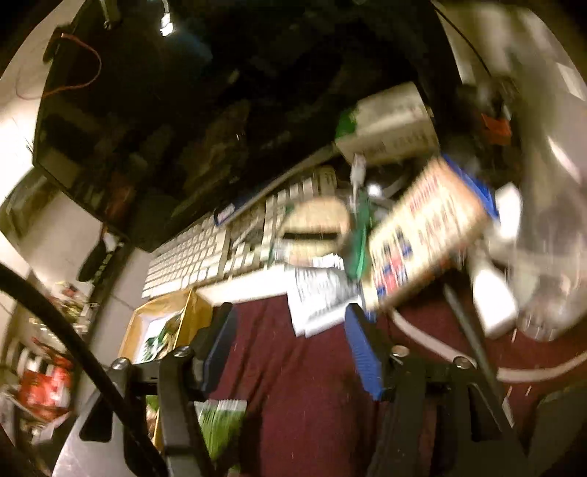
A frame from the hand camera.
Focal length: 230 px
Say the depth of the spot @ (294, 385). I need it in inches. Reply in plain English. The spot @ (294, 385) has a depth from the camera of 6.2 in.
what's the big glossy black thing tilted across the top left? It's a monitor or TV screen.
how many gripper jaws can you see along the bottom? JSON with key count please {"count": 2}
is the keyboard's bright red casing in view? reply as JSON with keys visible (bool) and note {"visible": false, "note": "There is a keyboard, but it's pale off-white, not bright red."}
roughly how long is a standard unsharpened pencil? About 19 cm
